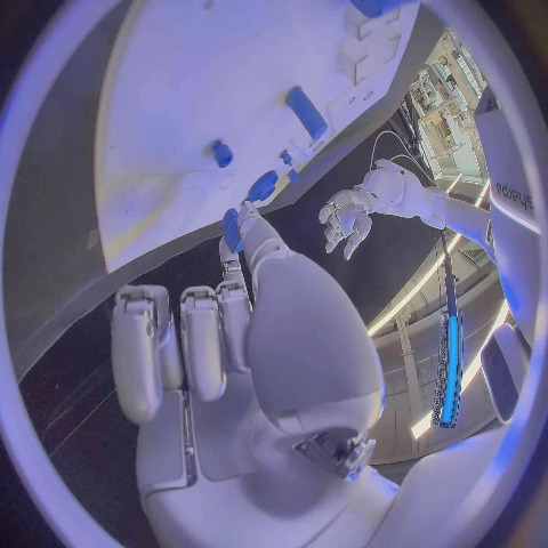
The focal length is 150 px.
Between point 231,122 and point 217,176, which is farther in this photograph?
point 217,176

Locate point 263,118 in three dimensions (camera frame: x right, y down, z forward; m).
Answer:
(-0.005, -0.102, 0.101)

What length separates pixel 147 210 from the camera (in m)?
0.107

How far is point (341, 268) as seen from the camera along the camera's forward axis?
1.041m

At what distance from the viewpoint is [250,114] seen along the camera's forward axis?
89 mm

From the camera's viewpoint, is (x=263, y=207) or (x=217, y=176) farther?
(x=263, y=207)

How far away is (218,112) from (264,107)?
0.131 feet

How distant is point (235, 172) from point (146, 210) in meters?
0.110

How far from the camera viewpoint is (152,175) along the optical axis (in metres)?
0.073

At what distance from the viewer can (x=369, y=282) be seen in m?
1.074

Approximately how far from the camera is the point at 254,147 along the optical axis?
13.9 cm

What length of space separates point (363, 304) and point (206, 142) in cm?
135.7

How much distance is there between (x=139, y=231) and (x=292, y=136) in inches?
8.06

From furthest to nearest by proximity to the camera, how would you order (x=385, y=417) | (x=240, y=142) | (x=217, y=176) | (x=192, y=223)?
1. (x=385, y=417)
2. (x=192, y=223)
3. (x=217, y=176)
4. (x=240, y=142)

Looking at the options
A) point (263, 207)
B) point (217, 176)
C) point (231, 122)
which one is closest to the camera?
point (231, 122)

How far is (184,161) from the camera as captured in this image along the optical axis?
8.6cm

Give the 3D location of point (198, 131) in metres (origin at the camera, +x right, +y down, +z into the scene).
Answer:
(-0.044, -0.070, 0.073)

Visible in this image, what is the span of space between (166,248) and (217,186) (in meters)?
0.108

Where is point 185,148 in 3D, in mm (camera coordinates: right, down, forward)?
(-54, -64, 78)

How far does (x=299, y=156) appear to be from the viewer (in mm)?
267

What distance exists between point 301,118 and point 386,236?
1.227m

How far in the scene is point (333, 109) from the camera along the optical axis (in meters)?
0.158

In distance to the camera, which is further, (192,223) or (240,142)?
(192,223)
